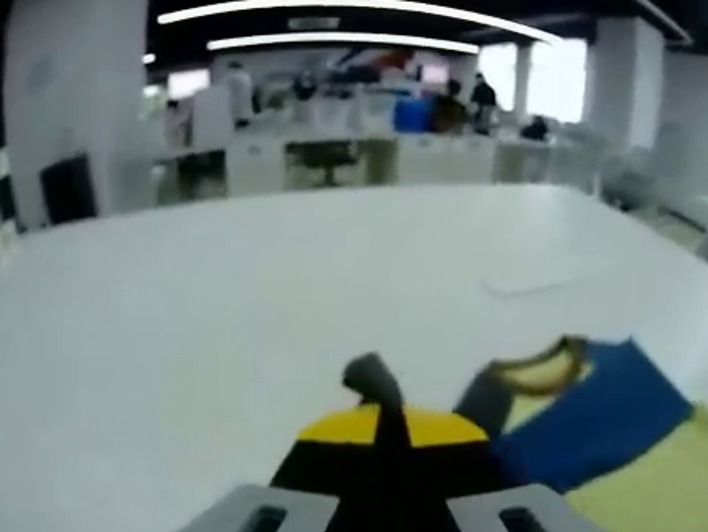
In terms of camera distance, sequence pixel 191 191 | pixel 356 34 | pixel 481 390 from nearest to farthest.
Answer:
1. pixel 481 390
2. pixel 191 191
3. pixel 356 34

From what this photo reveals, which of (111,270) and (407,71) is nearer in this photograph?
(111,270)

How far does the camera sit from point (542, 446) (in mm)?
250

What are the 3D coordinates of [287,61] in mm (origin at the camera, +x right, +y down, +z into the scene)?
(-1330, -3786, 5470)

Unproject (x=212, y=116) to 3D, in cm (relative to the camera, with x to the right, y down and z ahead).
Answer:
(-96.4, -98.1, 197.2)

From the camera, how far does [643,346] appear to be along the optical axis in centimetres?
35.0

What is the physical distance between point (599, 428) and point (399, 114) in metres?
2.459

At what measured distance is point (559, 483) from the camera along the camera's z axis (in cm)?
20.8

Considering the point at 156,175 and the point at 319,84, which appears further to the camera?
the point at 319,84

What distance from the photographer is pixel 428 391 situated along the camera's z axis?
337mm

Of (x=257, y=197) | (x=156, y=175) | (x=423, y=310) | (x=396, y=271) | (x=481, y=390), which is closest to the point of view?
(x=481, y=390)

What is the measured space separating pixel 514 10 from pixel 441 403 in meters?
5.855

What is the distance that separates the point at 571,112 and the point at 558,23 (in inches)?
64.09

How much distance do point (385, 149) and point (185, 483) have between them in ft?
8.504

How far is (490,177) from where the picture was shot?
244.9cm

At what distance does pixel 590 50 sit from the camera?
3374 millimetres

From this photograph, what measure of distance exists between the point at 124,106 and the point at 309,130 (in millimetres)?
1651

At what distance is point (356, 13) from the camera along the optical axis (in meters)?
4.957

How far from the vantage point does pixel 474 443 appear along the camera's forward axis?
81 millimetres

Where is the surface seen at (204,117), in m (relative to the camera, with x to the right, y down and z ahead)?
(-1.017, -0.969, 1.958)

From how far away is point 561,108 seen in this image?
4323 mm

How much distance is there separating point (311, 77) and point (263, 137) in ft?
13.252

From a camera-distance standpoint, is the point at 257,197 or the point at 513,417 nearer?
the point at 513,417
